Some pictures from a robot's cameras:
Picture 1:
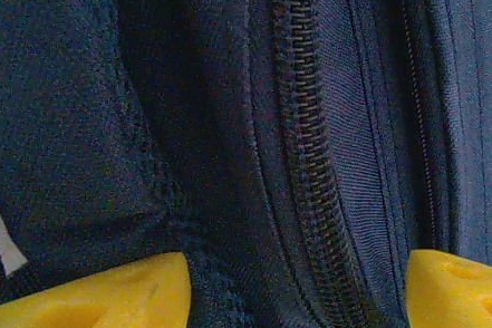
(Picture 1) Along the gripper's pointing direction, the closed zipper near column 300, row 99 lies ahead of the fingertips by 1 centimeter.
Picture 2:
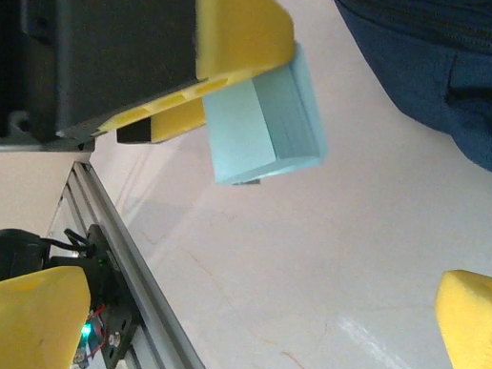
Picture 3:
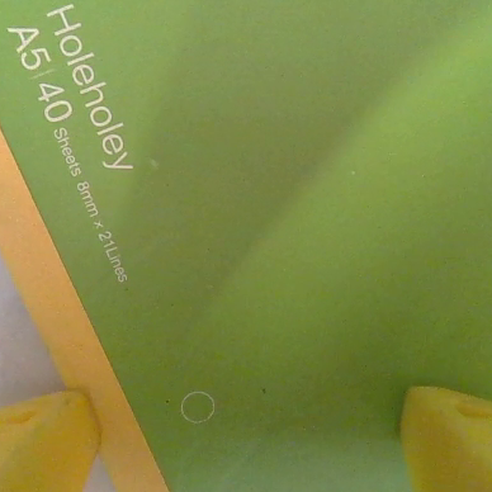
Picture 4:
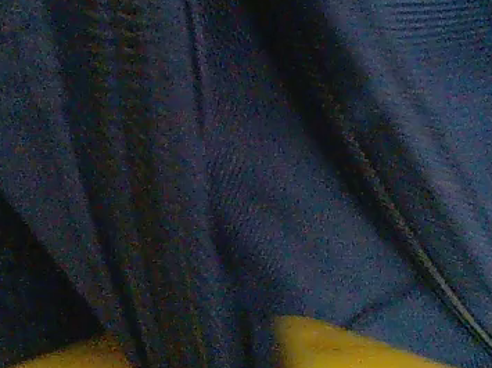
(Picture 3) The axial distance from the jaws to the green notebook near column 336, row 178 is 1 centimeter.
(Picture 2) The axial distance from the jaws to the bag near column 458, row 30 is 7 centimeters.
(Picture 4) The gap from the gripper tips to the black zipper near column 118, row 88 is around 5 centimeters.
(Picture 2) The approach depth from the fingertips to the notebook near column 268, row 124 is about 3 centimeters.
